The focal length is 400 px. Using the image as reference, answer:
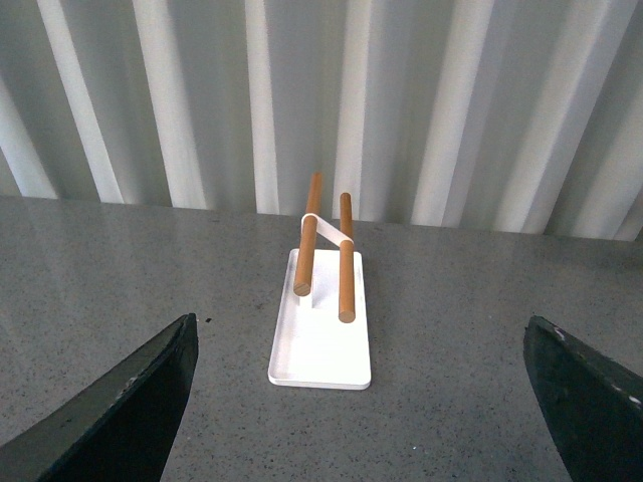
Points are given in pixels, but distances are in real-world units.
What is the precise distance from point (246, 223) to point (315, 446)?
1.422 ft

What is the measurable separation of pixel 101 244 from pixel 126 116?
0.224 meters

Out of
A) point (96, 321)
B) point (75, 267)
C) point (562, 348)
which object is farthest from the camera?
point (75, 267)

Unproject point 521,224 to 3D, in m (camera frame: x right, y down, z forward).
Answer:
(0.353, -0.039, 0.700)

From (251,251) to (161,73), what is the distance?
0.296 meters

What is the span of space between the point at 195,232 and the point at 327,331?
31.5 cm

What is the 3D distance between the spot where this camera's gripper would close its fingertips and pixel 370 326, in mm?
398

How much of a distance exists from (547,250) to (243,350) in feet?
1.744

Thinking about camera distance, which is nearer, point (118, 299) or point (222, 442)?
point (222, 442)

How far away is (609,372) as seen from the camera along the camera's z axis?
0.251 ft

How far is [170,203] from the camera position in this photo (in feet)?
2.494

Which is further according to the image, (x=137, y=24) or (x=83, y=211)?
(x=83, y=211)

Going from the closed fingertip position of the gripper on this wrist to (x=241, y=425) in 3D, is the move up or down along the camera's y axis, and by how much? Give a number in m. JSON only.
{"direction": "down", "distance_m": 0.143}

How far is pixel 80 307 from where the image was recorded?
49.2 centimetres

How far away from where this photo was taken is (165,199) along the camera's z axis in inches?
29.87

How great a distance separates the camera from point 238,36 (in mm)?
583

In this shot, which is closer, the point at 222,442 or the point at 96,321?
the point at 222,442

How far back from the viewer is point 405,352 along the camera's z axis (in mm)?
454

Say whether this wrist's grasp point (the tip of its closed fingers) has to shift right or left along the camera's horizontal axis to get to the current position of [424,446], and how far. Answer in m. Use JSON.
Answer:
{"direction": "right", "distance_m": 0.084}

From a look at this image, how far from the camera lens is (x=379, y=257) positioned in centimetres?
62.7

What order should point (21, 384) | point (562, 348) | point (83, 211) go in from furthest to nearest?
point (83, 211), point (21, 384), point (562, 348)

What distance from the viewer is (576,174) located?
0.682 m

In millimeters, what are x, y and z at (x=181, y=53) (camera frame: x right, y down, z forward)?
(-204, -282, 582)

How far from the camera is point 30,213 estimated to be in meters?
0.698

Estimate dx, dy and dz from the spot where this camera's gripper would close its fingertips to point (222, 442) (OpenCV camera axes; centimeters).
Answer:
(-9.6, 15.1, 25.0)

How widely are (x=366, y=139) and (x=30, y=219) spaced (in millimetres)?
580

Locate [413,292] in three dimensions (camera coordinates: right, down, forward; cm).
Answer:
(12.7, 6.3, 55.1)
